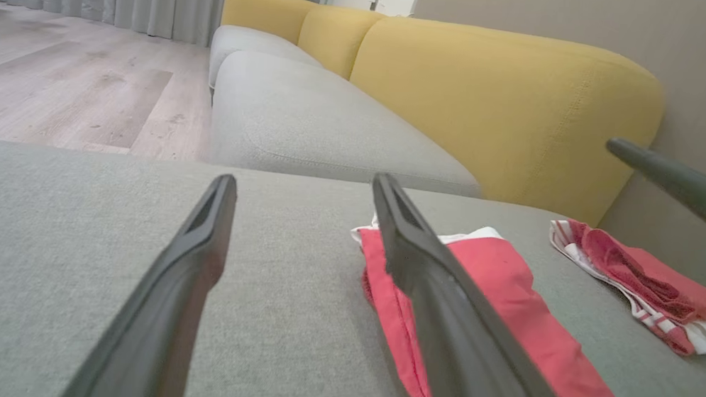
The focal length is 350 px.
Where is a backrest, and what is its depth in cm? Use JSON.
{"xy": [521, 100], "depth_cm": 76.7}
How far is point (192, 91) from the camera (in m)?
1.95
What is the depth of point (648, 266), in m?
0.36
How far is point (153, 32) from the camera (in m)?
3.29
